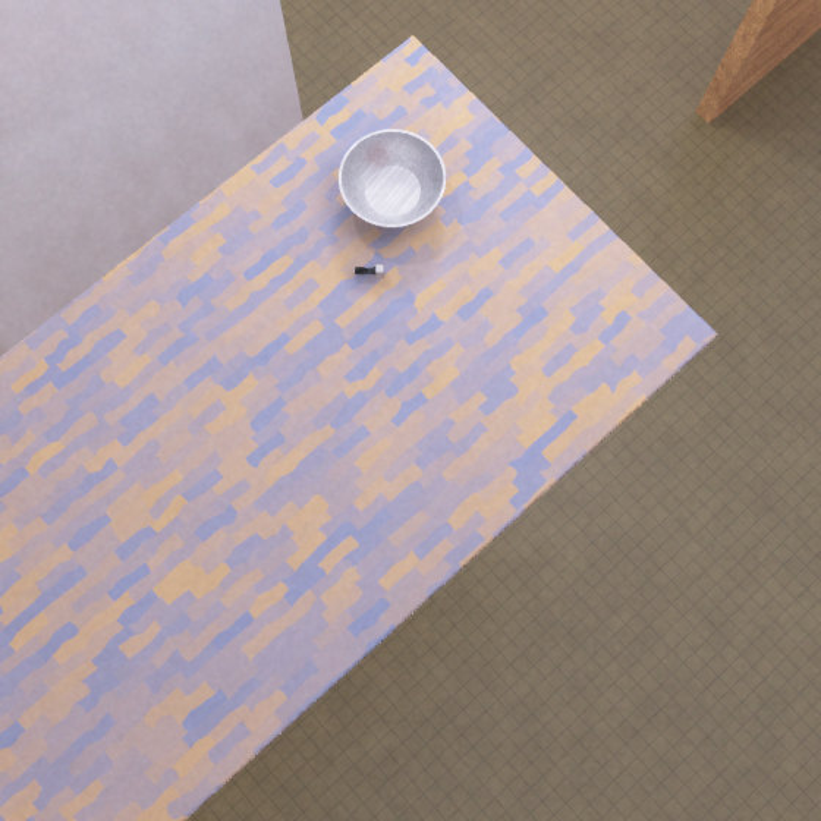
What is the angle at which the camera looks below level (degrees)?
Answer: 76
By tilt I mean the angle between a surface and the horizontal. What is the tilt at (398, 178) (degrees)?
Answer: 0
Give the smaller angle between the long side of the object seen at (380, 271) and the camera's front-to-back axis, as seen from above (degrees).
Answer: 90
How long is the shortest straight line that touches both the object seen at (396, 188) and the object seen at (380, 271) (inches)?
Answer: 1.5
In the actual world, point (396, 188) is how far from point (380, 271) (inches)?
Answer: 4.3
